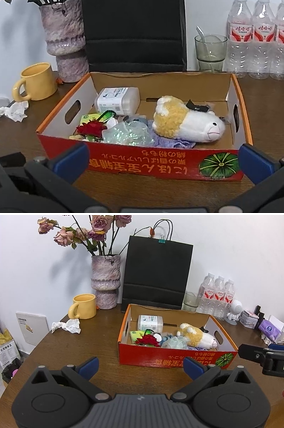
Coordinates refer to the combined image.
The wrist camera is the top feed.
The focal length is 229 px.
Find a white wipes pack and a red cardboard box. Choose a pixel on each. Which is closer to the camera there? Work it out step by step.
White wipes pack: at (118, 100), depth ≈ 45.3 cm
Red cardboard box: at (140, 164), depth ≈ 31.6 cm
Compare the depths: 31.6 < 45.3
Closer: red cardboard box
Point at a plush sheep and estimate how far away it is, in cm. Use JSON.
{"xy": [188, 123], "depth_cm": 35.9}
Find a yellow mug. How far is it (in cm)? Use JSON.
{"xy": [36, 83], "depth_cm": 53.9}
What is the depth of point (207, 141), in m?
0.36
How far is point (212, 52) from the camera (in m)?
0.56
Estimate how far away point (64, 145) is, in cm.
32.2
